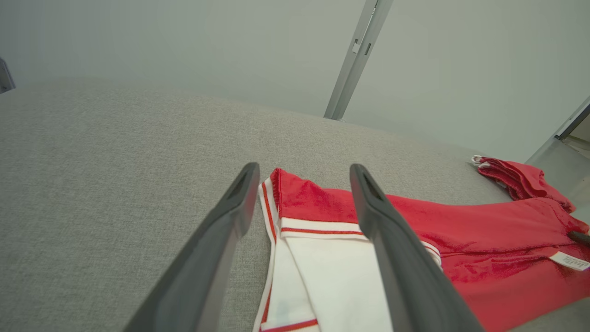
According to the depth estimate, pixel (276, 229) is 217 mm from the camera.
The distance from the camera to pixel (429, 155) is 453 mm.
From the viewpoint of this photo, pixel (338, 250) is 216 mm away.
